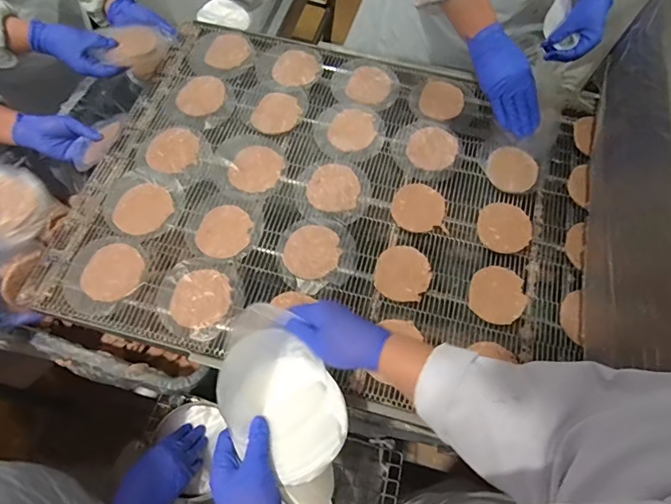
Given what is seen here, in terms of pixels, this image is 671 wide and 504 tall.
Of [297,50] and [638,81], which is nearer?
[638,81]

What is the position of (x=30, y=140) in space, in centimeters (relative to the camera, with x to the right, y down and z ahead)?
(-52.5, -19.2, 78.5)

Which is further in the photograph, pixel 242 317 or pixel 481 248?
pixel 481 248

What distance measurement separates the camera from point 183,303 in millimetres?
639

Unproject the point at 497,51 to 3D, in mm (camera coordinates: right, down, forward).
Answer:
(261, -321, 710)

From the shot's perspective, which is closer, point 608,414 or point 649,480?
point 649,480

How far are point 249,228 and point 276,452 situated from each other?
33.9 centimetres

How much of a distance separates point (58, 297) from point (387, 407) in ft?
1.603

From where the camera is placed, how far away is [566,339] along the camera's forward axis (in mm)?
627

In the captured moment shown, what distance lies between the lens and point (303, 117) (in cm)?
78.3

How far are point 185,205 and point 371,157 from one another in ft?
1.025

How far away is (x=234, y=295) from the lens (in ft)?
2.115

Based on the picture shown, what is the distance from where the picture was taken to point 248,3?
1.235m

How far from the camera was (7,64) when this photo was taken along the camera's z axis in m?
0.804

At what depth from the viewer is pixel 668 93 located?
524 mm

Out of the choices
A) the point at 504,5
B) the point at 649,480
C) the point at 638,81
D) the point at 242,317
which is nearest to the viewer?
the point at 649,480

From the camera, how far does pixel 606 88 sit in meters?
0.721

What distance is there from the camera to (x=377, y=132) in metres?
0.773

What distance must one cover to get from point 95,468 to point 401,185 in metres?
1.209

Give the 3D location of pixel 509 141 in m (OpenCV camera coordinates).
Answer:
(0.300, -0.190, 0.759)

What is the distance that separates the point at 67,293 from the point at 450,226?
1.889ft

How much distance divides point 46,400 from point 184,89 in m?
1.030

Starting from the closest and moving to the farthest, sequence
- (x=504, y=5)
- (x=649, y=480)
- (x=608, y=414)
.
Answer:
(x=649, y=480) < (x=608, y=414) < (x=504, y=5)
